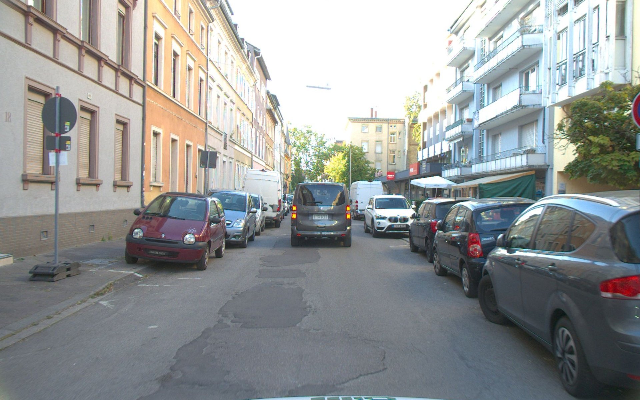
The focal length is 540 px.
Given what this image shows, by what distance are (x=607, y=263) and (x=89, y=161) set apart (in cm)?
1354

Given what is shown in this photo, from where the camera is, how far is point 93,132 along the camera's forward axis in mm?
14507

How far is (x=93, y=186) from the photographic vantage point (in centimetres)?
1421

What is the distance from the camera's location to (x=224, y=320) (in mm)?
6677

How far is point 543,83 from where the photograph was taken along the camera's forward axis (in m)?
23.4

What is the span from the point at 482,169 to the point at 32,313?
2862 cm

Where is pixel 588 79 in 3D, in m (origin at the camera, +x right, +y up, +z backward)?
(9.64, 4.11, -19.70)

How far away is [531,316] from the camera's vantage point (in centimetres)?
542

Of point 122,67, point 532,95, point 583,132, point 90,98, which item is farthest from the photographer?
point 532,95

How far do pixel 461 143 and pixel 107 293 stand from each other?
117 feet

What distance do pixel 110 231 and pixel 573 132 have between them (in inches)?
477

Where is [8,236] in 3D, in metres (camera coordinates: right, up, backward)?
(-5.97, -0.72, -10.15)

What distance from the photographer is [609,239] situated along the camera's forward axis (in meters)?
4.04

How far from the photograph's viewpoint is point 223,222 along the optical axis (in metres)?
12.7

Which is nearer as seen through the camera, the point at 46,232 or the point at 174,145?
the point at 46,232

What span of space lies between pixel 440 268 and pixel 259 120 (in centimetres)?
4553

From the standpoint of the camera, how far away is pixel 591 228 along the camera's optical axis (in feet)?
14.2

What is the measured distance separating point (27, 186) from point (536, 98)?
73.9 feet

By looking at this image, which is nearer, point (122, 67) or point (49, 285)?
point (49, 285)

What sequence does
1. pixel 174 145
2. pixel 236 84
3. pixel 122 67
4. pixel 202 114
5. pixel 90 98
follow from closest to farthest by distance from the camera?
pixel 90 98
pixel 122 67
pixel 174 145
pixel 202 114
pixel 236 84

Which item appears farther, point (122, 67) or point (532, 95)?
point (532, 95)

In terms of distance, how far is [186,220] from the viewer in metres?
11.0

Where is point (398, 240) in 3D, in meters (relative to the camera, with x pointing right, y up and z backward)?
(2.64, -1.51, -19.36)
